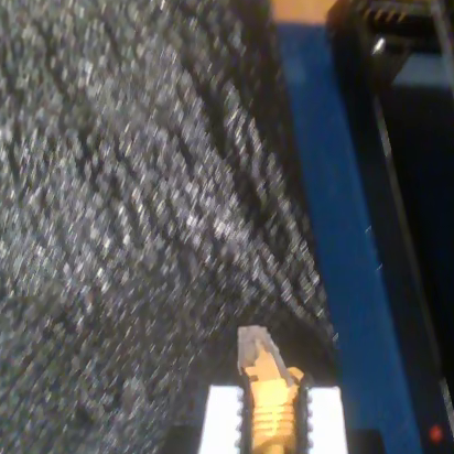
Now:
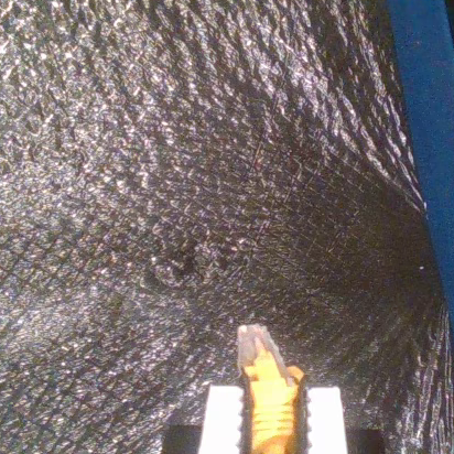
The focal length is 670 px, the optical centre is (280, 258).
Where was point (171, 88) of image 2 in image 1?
[107, 242]
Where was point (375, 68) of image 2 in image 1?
[290, 221]
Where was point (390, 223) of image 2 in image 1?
[302, 357]
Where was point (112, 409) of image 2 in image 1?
out of view
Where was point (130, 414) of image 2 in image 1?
out of view
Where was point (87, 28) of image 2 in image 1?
[34, 192]
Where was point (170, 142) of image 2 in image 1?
[104, 290]
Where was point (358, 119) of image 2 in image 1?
[275, 265]
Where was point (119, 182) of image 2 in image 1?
[56, 327]
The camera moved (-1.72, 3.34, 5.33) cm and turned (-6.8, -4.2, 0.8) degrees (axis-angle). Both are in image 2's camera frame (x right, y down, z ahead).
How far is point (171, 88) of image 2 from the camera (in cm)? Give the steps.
In image 1: (107, 242)
Lens distortion: small
Corrected for the turn = (107, 242) rotated by (6.8, 4.2, -0.8) degrees = (156, 165)
Shift in y = 165 - 88 = 77 px
Pixels from centre = 165 - 258 = -93 px
Depth = (focal length * move down - pixels from centre * move ahead) / shift = (670 * 3.34 - (-93) * 5.33) / 77 = (2237.8 - (-495.69)) / 77 = 2733.49 / 77 = 35.5 cm
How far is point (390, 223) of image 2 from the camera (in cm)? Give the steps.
In image 1: (302, 357)
Lens distortion: small
Corrected for the turn = (302, 357) rotated by (6.8, 4.2, -0.8) degrees = (352, 276)
Shift in y = 276 - 223 = 53 px
Pixels from centre = 276 - 258 = 18 px
Depth = (focal length * move down - pixels from centre * move ahead) / shift = (670 * 3.34 - 18 * 5.33) / 53 = (2237.8 - 95.94) / 53 = 2141.86 / 53 = 40.4 cm
